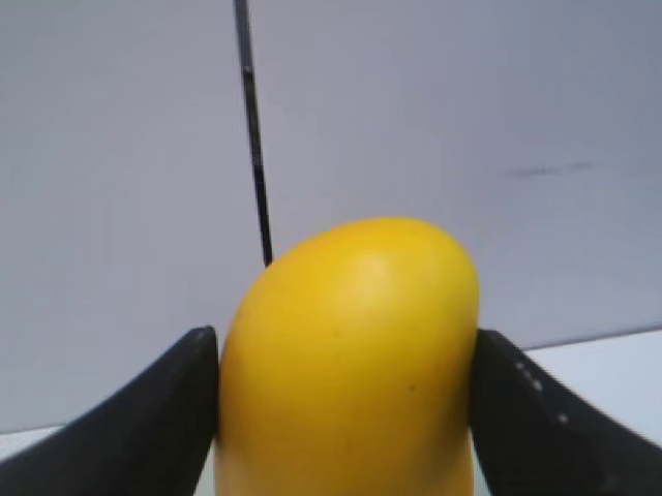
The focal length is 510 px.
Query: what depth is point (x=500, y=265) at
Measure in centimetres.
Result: 33.7 centimetres.
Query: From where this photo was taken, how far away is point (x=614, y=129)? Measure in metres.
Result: 0.306 metres.
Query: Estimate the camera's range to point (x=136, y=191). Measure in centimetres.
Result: 28.1 centimetres.
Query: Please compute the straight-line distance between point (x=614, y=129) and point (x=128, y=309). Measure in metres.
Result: 0.309 metres.
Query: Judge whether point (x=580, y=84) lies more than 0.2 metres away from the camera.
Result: Yes.
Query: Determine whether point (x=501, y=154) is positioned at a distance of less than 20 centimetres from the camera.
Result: No.
